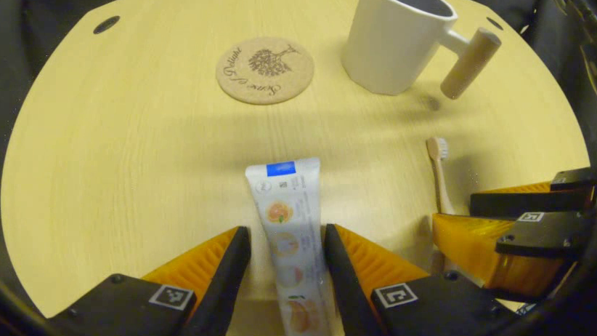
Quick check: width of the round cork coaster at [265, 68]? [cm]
8.9 centimetres

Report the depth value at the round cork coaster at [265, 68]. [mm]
198 millimetres

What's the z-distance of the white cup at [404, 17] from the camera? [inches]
4.4 inches

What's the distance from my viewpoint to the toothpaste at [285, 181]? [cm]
14.1 centimetres

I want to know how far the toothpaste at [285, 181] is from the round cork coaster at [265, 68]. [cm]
11.6 centimetres

